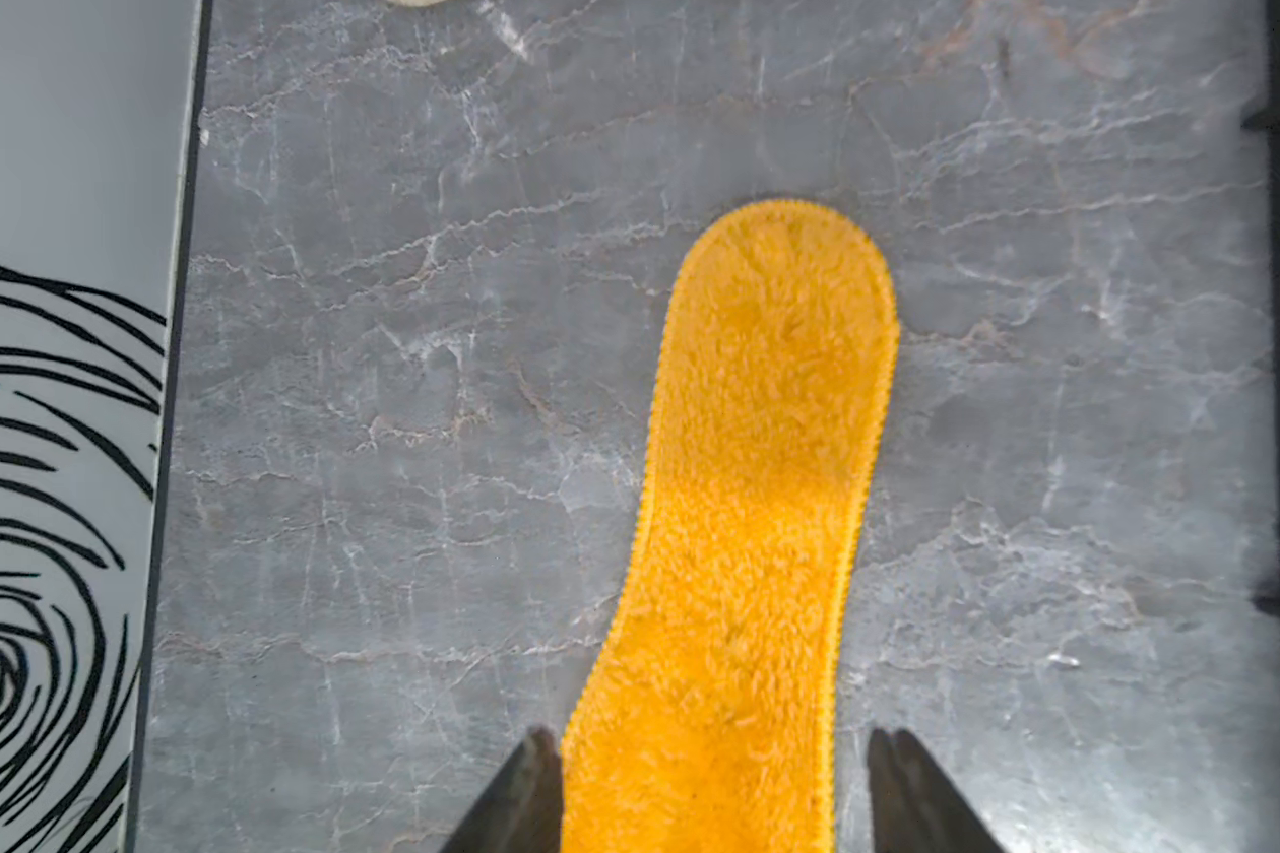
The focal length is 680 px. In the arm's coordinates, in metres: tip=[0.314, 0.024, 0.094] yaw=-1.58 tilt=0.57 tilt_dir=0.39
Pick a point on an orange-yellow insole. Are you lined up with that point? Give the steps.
Orange-yellow insole: at (748, 564)
Where the gripper would land: (793, 599)
Offset right in the image ≈ -0.012 m
Offset up in the image ≈ 0.008 m
Image right, in the arm's axes = (cos(yaw), sin(yaw)) = (cos(-1.58), sin(-1.58)) = (-0.009, -1.000)
Image up, in the arm's axes = (-sin(yaw), cos(yaw)) = (1.000, -0.009)
Move = offset right * image right + offset up * image up = -0.012 * (-0.009, -1.000) + 0.008 * (1.000, -0.009) = (0.008, 0.012) m
Target = tip + move = (0.314, 0.024) + (0.008, 0.012) = (0.322, 0.036) m
Length of the move = sqrt(0.008^2 + 0.012^2) = 0.014 m
Lined up (within 0.02 m)? 0.014 < 0.02, so yes
